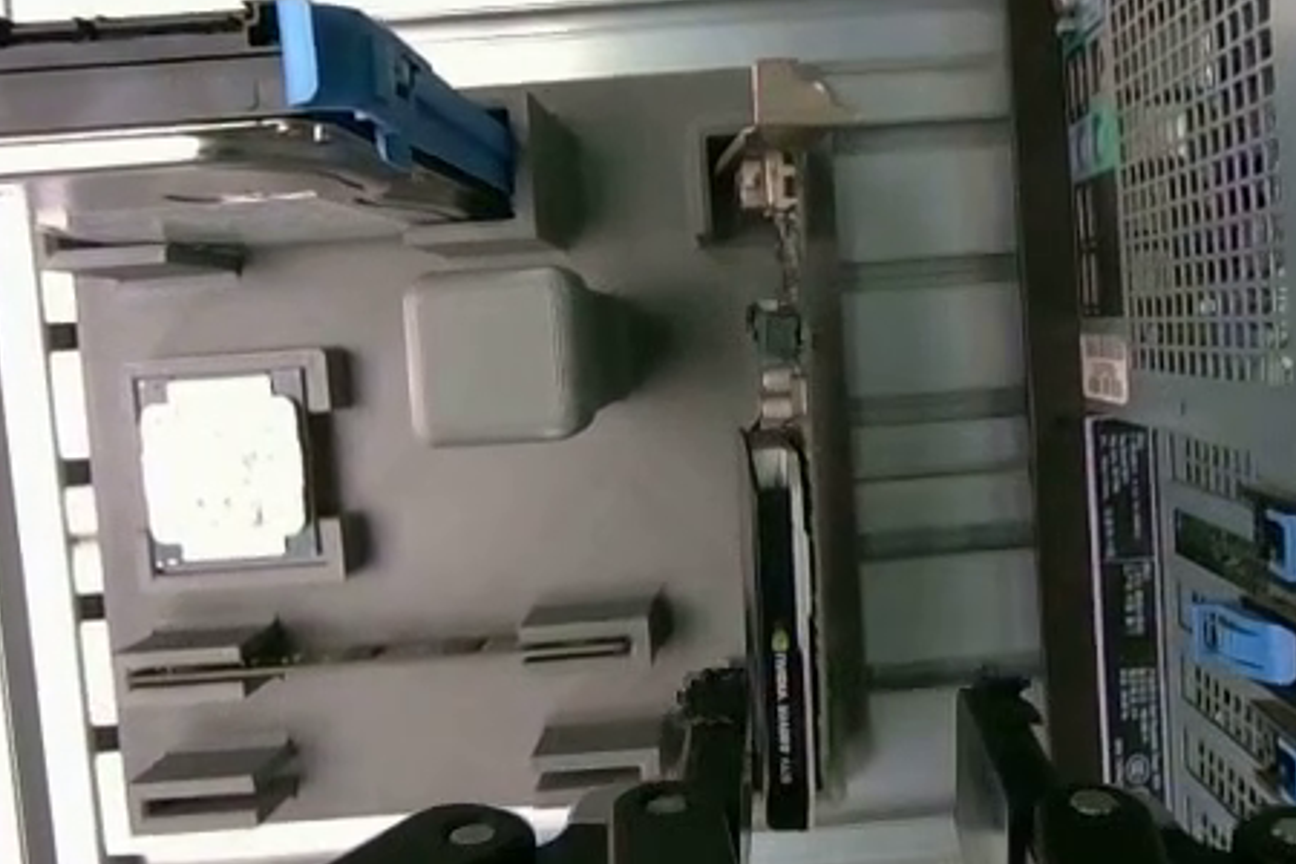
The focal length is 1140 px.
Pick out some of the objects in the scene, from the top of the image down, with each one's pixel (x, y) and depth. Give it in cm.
gray plastic block: [545, 203]; 29.6 cm
gray plastic block: [159, 260]; 28.3 cm
gray plastic block: [519, 355]; 18.5 cm
gray plastic block: [635, 629]; 30.6 cm
gray plastic block: [220, 646]; 30.4 cm
gray plastic block: [571, 761]; 31.1 cm
gray plastic block: [226, 787]; 30.5 cm

